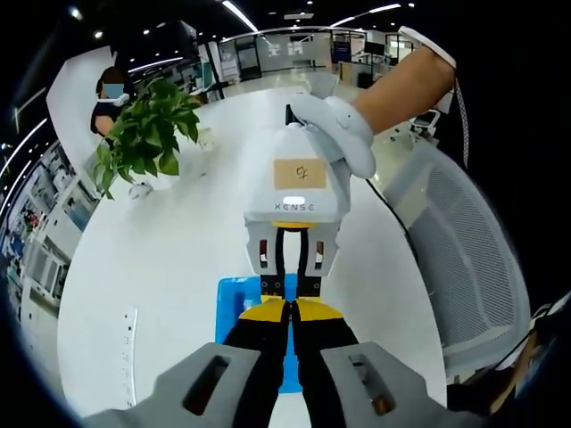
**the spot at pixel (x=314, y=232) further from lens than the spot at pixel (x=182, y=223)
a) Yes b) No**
b

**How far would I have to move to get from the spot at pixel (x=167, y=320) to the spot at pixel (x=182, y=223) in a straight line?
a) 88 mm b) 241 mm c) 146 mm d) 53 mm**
b

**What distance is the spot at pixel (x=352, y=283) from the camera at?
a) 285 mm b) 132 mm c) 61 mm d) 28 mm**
a

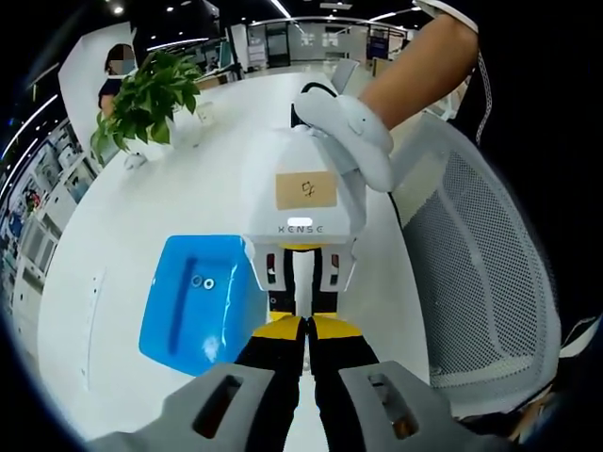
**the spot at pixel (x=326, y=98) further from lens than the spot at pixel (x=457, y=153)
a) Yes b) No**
b

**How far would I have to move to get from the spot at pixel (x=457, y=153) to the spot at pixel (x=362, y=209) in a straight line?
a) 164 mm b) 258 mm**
b

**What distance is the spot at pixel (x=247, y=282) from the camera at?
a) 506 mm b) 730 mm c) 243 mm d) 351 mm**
c

